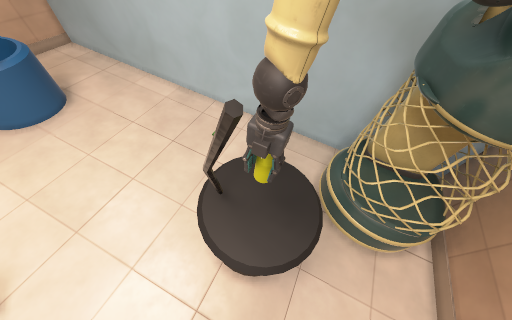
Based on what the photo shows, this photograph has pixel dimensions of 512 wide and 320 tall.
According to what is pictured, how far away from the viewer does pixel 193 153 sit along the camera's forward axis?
1.199 m

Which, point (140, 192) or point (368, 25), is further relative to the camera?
point (140, 192)

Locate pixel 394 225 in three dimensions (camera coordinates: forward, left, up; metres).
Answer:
(0.803, -0.565, -0.267)

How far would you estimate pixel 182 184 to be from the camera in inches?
42.02

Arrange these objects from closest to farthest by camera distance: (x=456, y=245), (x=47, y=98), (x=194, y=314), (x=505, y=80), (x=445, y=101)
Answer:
(x=505, y=80) < (x=445, y=101) < (x=194, y=314) < (x=456, y=245) < (x=47, y=98)

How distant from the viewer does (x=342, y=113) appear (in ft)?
3.748

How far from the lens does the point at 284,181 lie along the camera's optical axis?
768 mm

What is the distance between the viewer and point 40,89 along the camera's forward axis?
116.2cm

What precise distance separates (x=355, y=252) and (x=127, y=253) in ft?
3.405

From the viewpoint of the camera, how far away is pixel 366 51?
2.899ft

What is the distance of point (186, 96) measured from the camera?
1.514m

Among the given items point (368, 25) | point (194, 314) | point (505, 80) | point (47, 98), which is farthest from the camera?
point (47, 98)

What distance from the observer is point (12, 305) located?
2.336ft

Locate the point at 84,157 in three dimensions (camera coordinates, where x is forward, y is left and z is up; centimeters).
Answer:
(110.5, 96.4, 1.4)

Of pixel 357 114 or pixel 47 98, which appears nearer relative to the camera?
pixel 357 114

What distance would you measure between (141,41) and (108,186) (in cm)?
108.5

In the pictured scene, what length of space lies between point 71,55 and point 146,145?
51.66 inches

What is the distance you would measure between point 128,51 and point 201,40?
2.559ft

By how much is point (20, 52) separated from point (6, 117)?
369mm

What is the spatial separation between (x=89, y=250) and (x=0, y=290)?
0.283 m

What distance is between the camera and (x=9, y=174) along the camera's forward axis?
3.289 ft

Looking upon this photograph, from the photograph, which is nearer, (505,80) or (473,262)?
(505,80)

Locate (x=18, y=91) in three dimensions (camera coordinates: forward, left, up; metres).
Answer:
(1.074, 1.298, 0.374)
